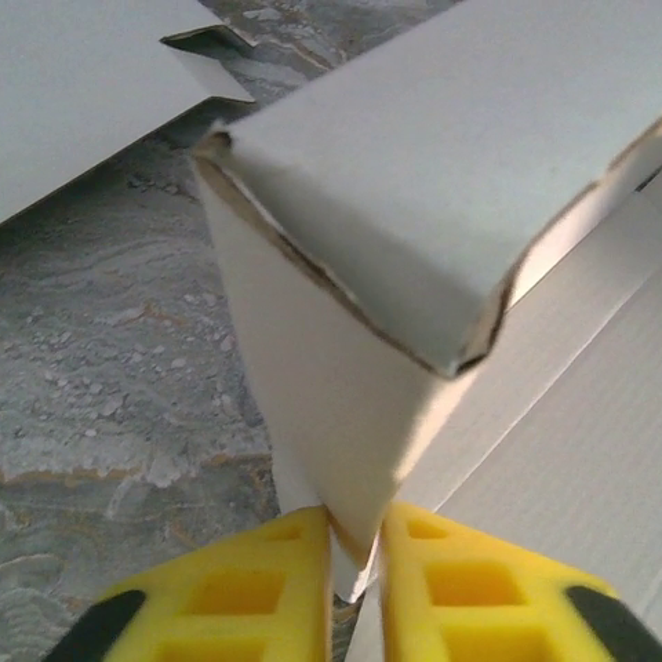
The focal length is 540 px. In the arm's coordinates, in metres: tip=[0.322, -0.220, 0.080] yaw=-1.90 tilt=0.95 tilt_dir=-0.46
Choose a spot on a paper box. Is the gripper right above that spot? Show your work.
Paper box: at (448, 166)
Spot straight below the gripper: (352, 535)
Error right in the picture ~ -0.001 m
Error up in the picture ~ 0.026 m
Picture right, in the arm's axes = (cos(yaw), sin(yaw)) = (cos(-1.90), sin(-1.90)) = (-0.323, -0.946)
Picture up, in the arm's axes = (-sin(yaw), cos(yaw)) = (0.946, -0.323)
Move = error right * picture right + error up * picture up = -0.001 * (-0.323, -0.946) + 0.026 * (0.946, -0.323) = (0.025, -0.007) m
New position = tip + move = (0.322, -0.220) + (0.025, -0.007) = (0.347, -0.227) m
Distance to move = sqrt(0.025**2 + (-0.007)**2) = 0.026 m
Lined up (within 0.02 m)? 0.026 >= 0.02, so no
